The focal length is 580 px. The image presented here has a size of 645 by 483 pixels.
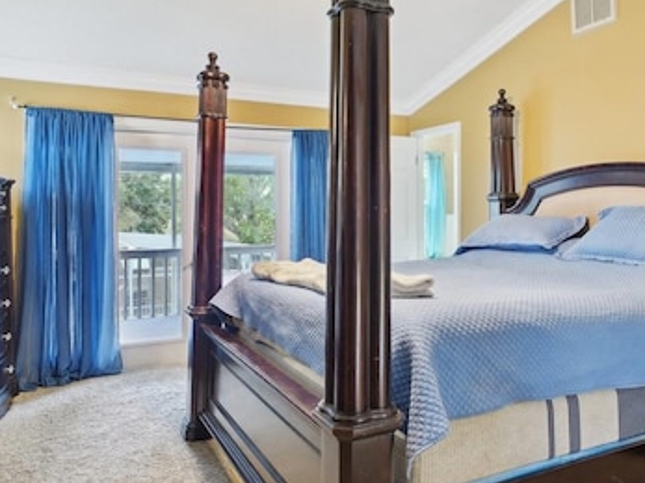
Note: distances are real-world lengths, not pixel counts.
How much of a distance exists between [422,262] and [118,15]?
2.49 meters

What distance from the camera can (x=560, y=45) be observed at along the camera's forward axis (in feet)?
12.5

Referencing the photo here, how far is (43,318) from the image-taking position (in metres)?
4.37

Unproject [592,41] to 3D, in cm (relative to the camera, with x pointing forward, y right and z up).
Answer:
(356, 177, 131)

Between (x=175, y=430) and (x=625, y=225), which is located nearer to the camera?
(x=625, y=225)

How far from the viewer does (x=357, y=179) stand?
1414 millimetres

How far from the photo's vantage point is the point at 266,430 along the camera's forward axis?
229cm

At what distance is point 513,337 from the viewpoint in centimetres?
176

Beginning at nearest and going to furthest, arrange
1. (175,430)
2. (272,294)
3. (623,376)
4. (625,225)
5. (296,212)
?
(623,376) → (272,294) → (625,225) → (175,430) → (296,212)

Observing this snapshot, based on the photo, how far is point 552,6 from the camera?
3.81m

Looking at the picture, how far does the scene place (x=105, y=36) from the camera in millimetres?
4037

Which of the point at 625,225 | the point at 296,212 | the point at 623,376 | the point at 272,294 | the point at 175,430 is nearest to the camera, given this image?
the point at 623,376

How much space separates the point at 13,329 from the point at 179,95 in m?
2.05

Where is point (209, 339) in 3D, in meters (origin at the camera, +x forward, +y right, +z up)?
(3.09, -0.56, -0.49)

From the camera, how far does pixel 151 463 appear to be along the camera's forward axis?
119 inches

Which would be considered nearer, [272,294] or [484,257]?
[272,294]

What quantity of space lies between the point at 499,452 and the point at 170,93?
3882mm

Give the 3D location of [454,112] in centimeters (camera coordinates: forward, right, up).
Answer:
(496, 117, 114)

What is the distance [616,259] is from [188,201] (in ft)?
10.8

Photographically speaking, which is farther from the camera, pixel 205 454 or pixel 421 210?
pixel 421 210

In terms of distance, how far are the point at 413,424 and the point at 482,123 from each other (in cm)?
357

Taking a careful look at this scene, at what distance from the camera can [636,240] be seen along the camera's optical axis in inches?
109

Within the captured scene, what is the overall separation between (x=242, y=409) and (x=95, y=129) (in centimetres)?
273
